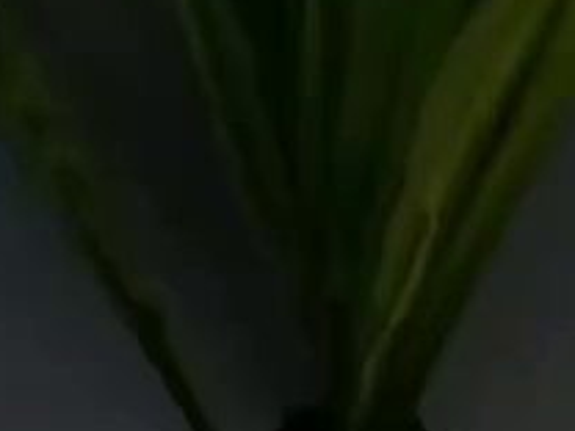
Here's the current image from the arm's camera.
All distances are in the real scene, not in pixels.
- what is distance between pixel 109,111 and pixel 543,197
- Around 5.1cm.
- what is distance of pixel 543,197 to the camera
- Around 10.7cm.
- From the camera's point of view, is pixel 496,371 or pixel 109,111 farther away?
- Pixel 496,371.
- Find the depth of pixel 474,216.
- Around 10.1cm.
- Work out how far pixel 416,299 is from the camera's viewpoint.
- Around 10.0cm.
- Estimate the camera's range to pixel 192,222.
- Around 10.2cm.
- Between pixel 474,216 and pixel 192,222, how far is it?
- Around 3.2cm.
